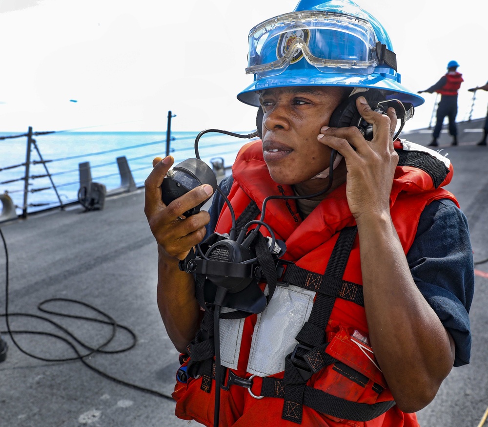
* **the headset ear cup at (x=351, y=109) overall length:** 3.8 inches
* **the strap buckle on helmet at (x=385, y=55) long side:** 2.3 inches
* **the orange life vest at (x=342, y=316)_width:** 18.7 inches
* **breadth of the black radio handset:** 2.7 inches
